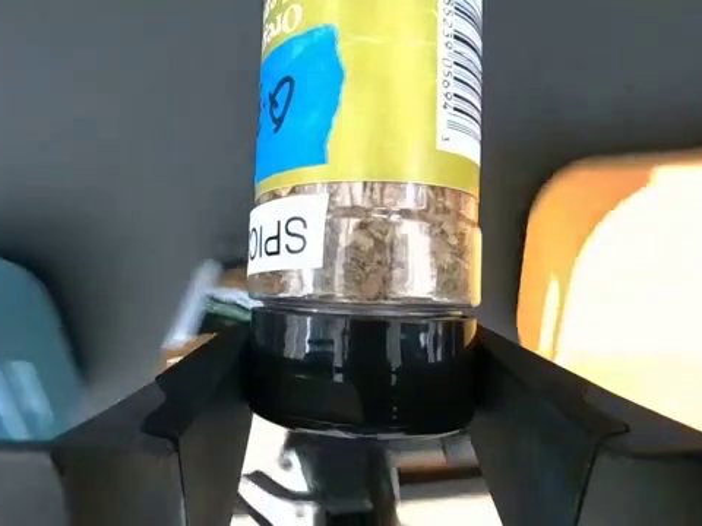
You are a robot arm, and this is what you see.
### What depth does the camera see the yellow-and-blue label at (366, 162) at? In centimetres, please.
Close to 8.5 centimetres.

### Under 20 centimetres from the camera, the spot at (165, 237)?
No.

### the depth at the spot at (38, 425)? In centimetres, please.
Close to 23.8 centimetres.

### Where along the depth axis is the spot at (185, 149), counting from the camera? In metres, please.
Around 0.250 metres.

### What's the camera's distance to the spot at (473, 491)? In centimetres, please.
That's 37.2 centimetres.

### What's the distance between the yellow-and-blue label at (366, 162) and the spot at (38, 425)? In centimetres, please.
Approximately 25.2 centimetres.

